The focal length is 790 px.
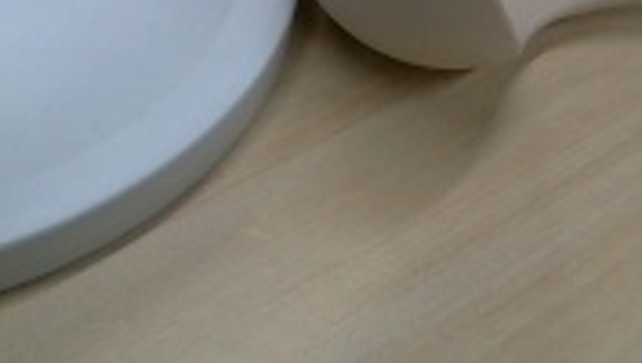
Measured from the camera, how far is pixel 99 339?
0.431 feet

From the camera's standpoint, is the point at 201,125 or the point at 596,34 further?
the point at 596,34

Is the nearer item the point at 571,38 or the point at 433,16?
the point at 433,16

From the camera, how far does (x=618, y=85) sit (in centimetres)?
20.4

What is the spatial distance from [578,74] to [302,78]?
6.9 centimetres

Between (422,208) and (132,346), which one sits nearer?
(132,346)

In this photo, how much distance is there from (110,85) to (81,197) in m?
0.028

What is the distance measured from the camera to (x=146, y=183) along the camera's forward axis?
0.466 ft

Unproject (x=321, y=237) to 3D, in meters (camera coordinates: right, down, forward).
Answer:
(0.000, 0.011, 0.155)

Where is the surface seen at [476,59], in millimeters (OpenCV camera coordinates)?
(31, -24, 168)

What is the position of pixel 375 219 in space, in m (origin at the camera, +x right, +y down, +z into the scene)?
(0.010, 0.008, 0.161)

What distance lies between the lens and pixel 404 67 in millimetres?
191

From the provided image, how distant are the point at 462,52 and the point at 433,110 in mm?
21

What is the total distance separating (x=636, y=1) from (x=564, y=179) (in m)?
0.069

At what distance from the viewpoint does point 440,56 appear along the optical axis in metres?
0.169

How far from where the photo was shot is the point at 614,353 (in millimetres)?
154

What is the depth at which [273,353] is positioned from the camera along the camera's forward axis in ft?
0.451

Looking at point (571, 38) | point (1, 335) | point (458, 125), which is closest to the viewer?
point (1, 335)

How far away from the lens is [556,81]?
0.200 metres

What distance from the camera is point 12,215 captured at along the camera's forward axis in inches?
5.12

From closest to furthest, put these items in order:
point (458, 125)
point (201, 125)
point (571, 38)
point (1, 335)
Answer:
point (1, 335) → point (201, 125) → point (458, 125) → point (571, 38)

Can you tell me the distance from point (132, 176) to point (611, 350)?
3.77 inches

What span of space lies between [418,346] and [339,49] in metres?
0.077
